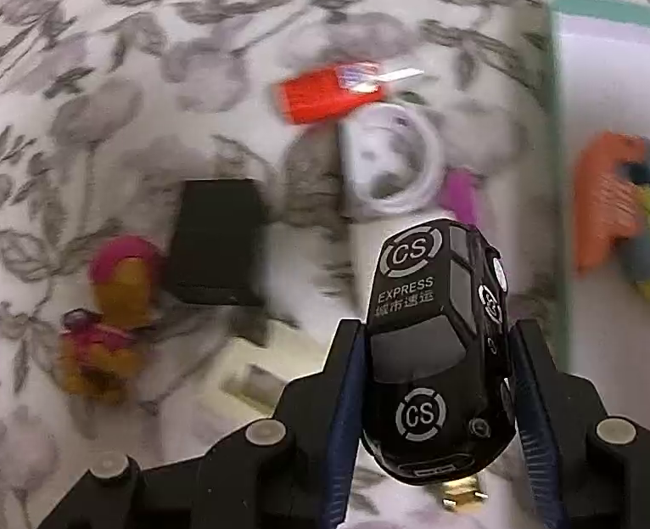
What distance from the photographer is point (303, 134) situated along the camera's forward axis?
0.259 meters

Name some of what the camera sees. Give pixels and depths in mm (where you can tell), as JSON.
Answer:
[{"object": "black toy car", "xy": [438, 349], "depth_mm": 104}, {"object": "black box", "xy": [215, 243], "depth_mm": 219}, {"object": "red tube", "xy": [322, 94], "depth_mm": 244}, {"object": "white coiled cable", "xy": [389, 166]}]

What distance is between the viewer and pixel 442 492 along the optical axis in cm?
20.1

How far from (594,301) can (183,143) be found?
220 millimetres

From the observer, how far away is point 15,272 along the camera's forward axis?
10.33 inches

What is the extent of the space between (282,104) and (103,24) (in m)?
0.170

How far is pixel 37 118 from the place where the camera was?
293 millimetres

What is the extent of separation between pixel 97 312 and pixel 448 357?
179mm

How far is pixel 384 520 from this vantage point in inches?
7.93

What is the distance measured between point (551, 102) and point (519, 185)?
48mm

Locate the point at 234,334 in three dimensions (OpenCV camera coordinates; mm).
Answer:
(-42, 32, 235)

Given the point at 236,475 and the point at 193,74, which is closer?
the point at 236,475

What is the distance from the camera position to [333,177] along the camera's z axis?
0.250 metres

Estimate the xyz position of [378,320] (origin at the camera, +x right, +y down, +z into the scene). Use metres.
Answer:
(0.012, 0.012, 0.115)

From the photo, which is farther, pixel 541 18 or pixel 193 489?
pixel 541 18

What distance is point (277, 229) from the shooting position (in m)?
0.246

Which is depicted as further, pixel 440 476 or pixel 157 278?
pixel 157 278

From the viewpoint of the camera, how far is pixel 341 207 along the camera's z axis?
0.801 feet
